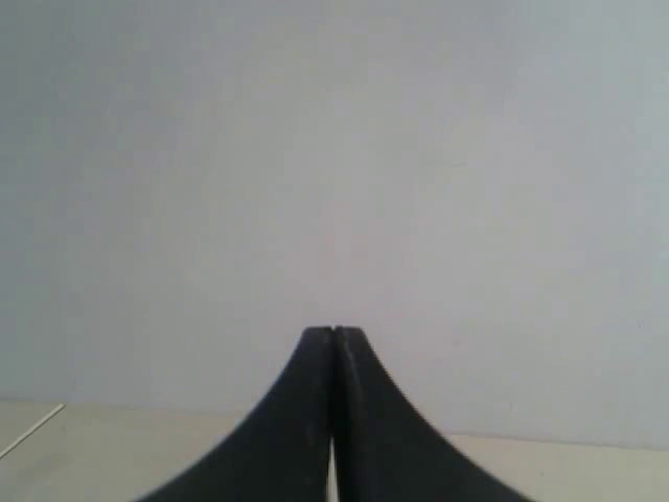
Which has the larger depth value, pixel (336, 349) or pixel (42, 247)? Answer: Pixel (42, 247)
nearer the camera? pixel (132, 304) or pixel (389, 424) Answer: Pixel (389, 424)
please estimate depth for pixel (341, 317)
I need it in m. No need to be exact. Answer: About 0.66m
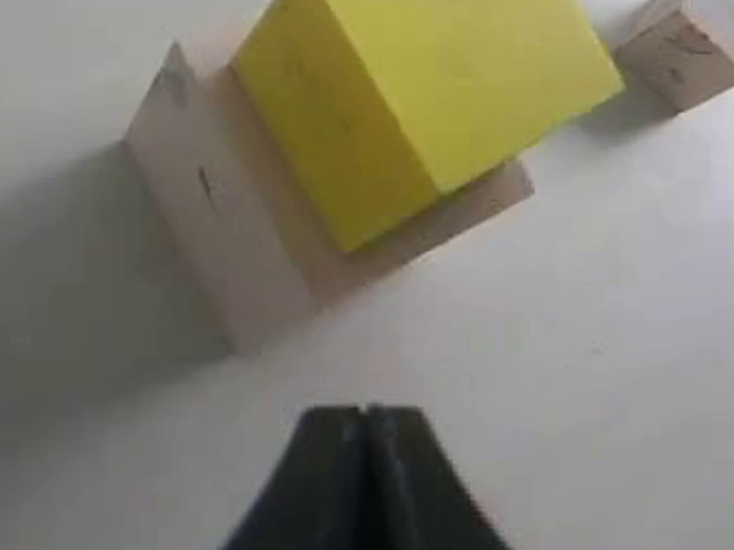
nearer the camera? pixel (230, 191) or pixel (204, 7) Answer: Pixel (230, 191)
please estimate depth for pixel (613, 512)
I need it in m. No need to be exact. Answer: About 0.39m
